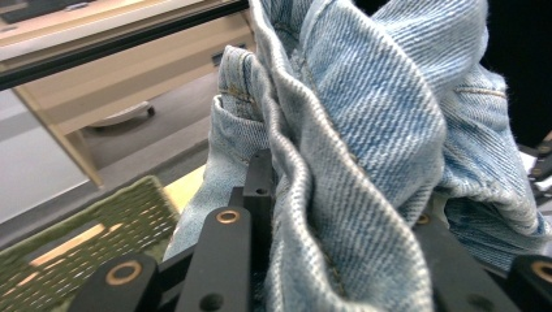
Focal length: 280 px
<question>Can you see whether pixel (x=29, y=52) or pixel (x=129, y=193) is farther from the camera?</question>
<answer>pixel (x=29, y=52)</answer>
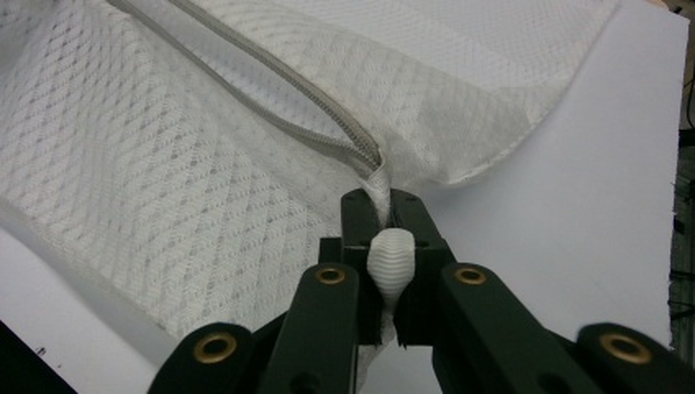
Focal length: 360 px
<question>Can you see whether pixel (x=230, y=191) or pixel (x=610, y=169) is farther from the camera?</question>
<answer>pixel (x=610, y=169)</answer>
